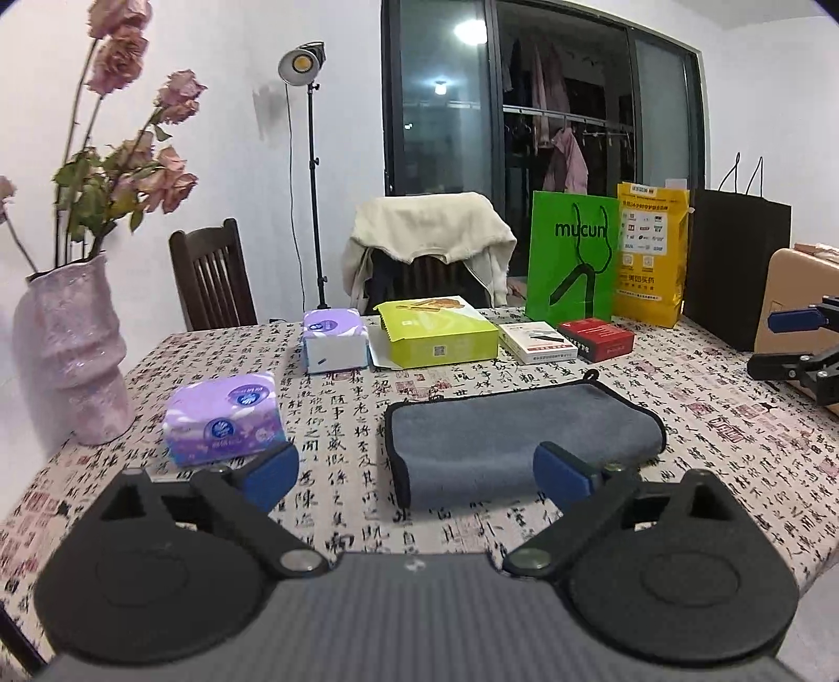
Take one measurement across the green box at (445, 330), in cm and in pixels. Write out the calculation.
Real size ≈ 17.8 cm
Edge pixels: (387, 336), (496, 326)
Size in pixels = √((496 − 387)² + (336 − 326)²) = 109 px
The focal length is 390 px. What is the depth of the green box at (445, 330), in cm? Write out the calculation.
Depth = focal length × real size / size in pixels = 390 × 17.8 / 109 = 63.7 cm
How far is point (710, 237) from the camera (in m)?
0.706
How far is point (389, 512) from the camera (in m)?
0.337
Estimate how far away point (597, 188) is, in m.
3.037
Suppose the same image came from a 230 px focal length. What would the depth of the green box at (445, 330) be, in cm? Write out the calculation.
Depth = focal length × real size / size in pixels = 230 × 17.8 / 109 = 37.6 cm
